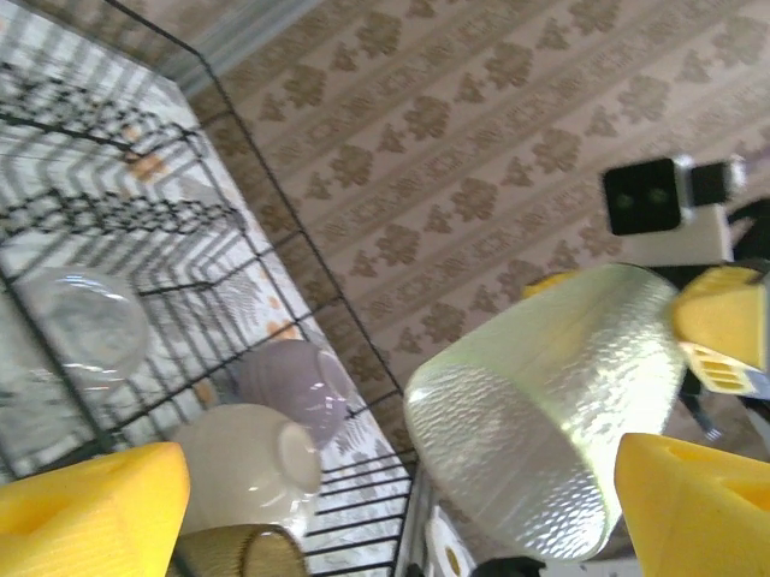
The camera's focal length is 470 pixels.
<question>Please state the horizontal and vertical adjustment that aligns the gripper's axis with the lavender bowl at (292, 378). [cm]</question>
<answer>8.3 centimeters left; 16.5 centimeters down.</answer>
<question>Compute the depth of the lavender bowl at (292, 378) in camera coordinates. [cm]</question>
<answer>39.0 centimeters.</answer>
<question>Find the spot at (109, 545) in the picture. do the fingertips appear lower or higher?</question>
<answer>Higher.</answer>
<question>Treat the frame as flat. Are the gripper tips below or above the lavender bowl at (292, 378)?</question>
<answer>Below.</answer>
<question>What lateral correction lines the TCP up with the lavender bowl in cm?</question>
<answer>8.3 centimeters left.</answer>
